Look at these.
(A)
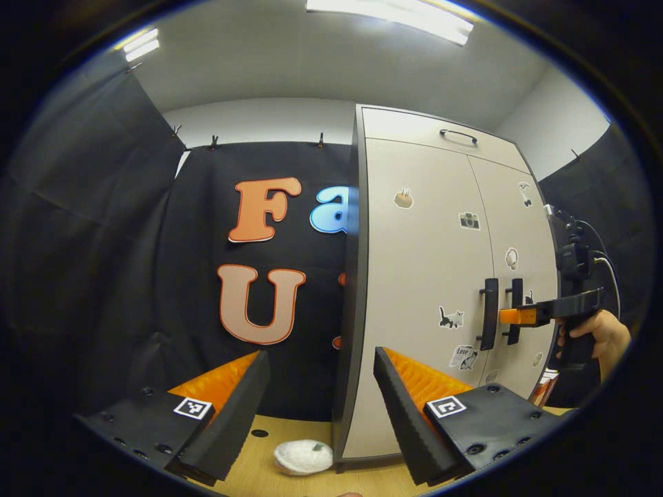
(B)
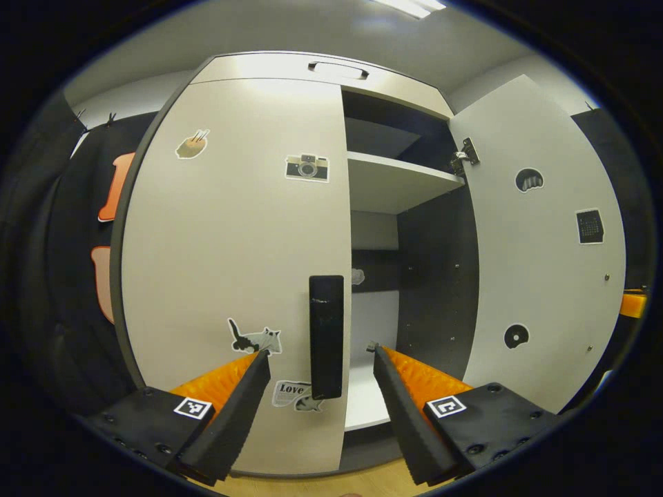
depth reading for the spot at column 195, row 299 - 18.2 cm
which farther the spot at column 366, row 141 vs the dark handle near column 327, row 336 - the spot at column 366, row 141
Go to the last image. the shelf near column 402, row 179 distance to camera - 37.0 cm
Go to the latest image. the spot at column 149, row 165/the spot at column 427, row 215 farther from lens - the spot at column 427, row 215
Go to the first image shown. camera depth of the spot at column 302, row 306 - 73.9 cm
